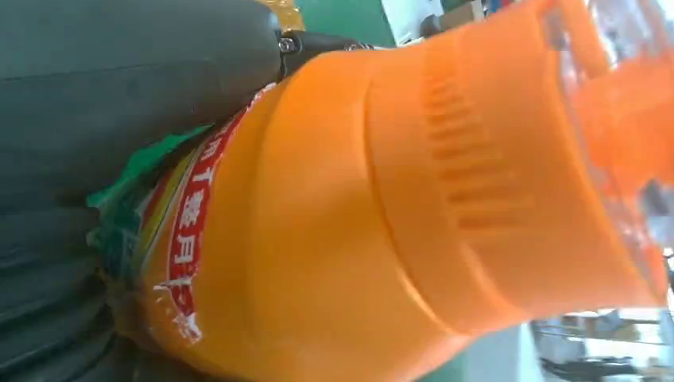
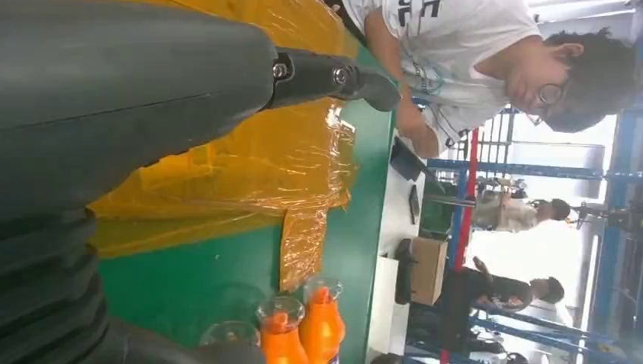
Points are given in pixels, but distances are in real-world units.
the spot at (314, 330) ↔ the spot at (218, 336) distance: 16.6 centimetres
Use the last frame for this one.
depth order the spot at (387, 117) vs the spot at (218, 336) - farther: The spot at (387, 117)
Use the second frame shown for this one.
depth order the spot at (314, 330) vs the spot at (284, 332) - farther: The spot at (314, 330)
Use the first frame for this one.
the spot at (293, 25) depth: 42.8 centimetres
